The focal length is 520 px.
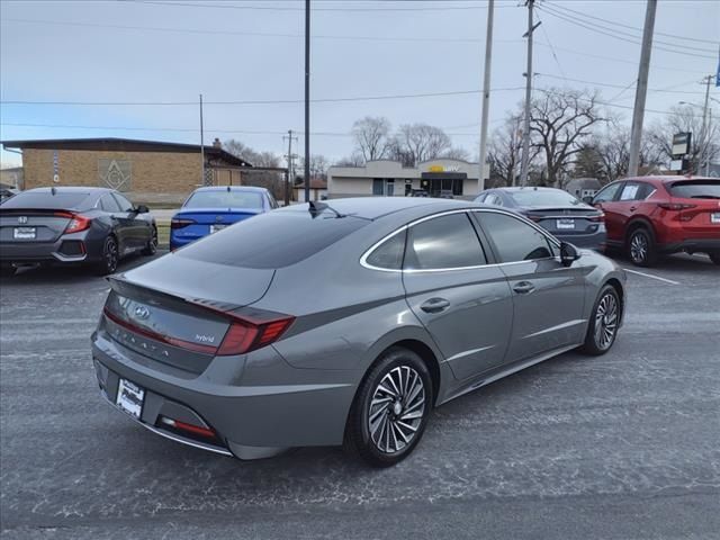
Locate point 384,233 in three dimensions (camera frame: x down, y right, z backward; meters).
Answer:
(-0.21, 0.14, -3.05)

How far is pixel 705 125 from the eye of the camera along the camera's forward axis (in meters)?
62.3

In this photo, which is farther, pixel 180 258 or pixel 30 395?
pixel 30 395

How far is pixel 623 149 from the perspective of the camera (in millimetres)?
74062

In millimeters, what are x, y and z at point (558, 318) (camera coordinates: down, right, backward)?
(383, 1553, -4090)

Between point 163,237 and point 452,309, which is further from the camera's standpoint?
point 163,237

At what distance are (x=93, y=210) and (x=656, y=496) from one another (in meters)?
8.01

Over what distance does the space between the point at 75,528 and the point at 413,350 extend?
1.85 m

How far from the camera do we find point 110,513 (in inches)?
97.9

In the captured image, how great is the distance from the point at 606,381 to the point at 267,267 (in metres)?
2.95

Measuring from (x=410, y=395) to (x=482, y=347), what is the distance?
687 mm

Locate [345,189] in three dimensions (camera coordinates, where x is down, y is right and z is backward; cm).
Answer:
(-978, -171, -6356)

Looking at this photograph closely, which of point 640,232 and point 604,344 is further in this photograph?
point 640,232

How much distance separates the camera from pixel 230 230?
11.8 feet

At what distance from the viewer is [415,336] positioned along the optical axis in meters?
2.89

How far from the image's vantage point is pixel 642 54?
15.6m

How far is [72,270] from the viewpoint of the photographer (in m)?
8.90

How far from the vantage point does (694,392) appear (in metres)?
3.96

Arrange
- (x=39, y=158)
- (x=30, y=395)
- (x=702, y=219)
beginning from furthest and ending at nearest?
(x=39, y=158)
(x=702, y=219)
(x=30, y=395)

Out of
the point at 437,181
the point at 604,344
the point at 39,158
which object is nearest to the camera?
the point at 604,344

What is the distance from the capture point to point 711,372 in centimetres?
438

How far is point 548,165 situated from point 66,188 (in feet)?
246

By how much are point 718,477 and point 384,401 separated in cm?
184
